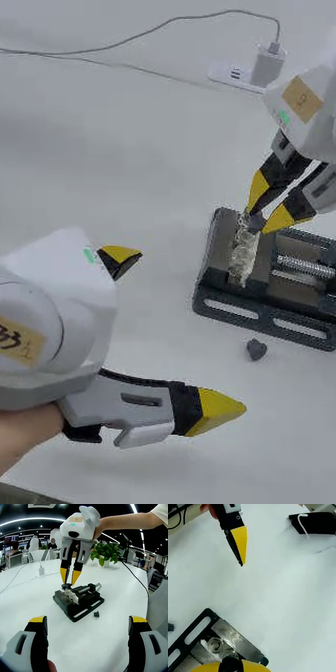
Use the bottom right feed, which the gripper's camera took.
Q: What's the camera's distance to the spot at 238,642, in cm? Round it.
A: The spot at 238,642 is at a depth of 15 centimetres.
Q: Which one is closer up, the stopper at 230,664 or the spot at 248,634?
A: For the stopper at 230,664 versus the spot at 248,634, closer to the camera is the stopper at 230,664.
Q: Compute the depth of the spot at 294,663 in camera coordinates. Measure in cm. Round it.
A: The spot at 294,663 lies at roughly 20 centimetres from the camera.
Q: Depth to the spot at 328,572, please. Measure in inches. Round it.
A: Along the camera's viewing axis, the spot at 328,572 is 12 inches out.
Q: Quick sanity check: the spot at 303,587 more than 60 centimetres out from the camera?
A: No
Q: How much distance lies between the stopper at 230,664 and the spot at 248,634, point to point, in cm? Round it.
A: Going straight from the stopper at 230,664 to the spot at 248,634 covers 9 centimetres.
